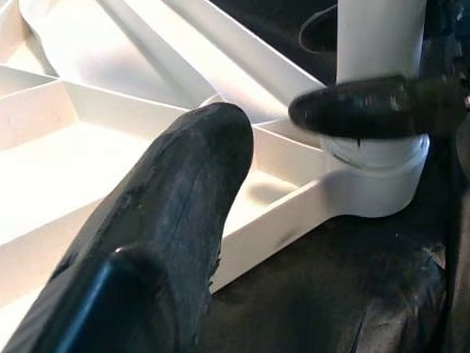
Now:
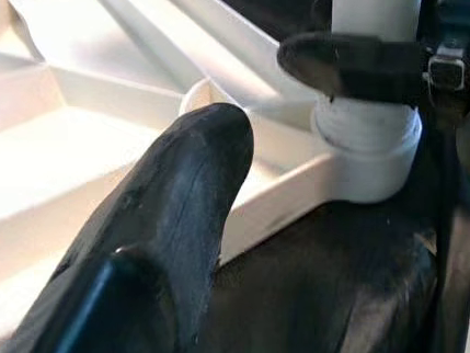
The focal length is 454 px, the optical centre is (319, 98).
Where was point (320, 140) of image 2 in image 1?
[329, 157]
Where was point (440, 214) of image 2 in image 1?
[449, 228]
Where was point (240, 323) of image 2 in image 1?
[251, 339]
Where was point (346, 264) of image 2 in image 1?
[355, 279]
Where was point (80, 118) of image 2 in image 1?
[92, 134]
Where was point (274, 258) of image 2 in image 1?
[284, 272]
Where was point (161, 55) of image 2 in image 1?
[171, 69]
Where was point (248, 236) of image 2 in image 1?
[258, 251]
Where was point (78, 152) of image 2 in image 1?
[91, 168]
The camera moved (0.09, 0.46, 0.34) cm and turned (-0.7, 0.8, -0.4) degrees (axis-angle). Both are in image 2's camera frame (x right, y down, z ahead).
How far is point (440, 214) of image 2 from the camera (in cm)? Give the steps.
In image 1: (449, 228)
Lens distortion: small
Corrected for the turn = (449, 228) rotated by (0.7, -0.8, 0.4) degrees = (441, 222)
Shift in y = 222 − 214 = 8 px, too small to triangulate
Depth ≈ 20.5 cm
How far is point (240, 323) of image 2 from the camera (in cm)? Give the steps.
In image 1: (251, 339)
Lens distortion: small
Corrected for the turn = (251, 339) rotated by (0.7, -0.8, 0.4) degrees = (243, 332)
Shift in y = 332 − 323 = 9 px, too small to triangulate
Depth ≈ 16.7 cm
